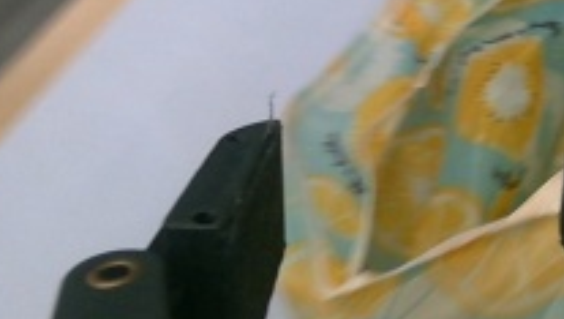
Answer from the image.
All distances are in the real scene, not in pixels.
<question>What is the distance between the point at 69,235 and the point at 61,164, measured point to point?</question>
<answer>About 55 millimetres.</answer>
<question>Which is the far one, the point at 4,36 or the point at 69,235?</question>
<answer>The point at 4,36.</answer>
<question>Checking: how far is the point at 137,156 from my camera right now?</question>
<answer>About 373 millimetres.</answer>
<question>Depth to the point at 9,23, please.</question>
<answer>About 1626 millimetres.</answer>
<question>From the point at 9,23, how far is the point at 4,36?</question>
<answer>About 50 millimetres.</answer>
